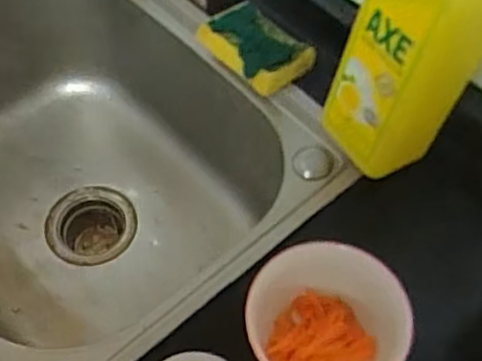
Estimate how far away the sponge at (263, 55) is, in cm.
62.2
